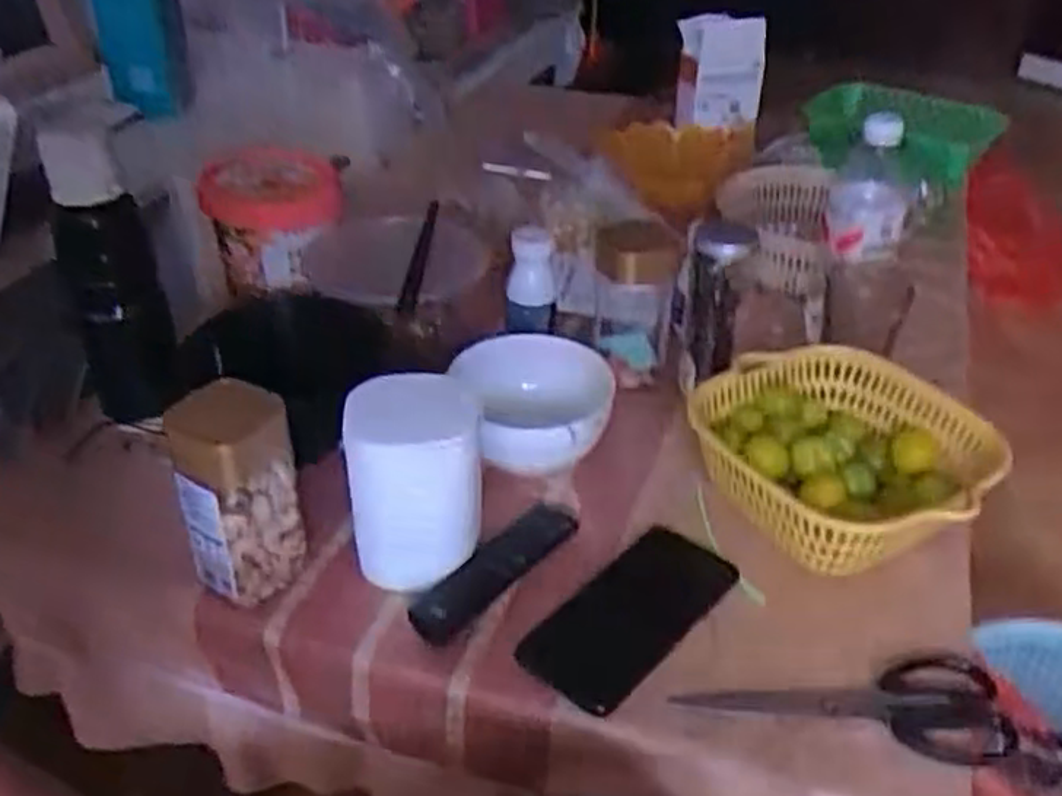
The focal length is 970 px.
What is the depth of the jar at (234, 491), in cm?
64.3
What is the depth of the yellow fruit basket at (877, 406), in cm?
74.2
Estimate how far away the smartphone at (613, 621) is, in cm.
66.0
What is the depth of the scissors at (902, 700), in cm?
60.8
